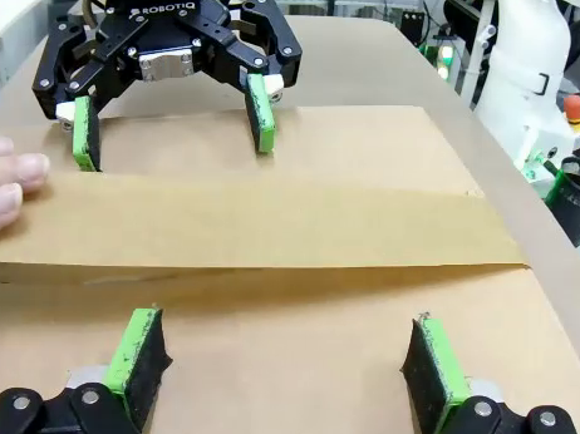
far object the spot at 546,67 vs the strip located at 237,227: The spot at 546,67.
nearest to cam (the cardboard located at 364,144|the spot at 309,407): The spot at 309,407.
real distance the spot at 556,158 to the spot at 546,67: 16 cm.
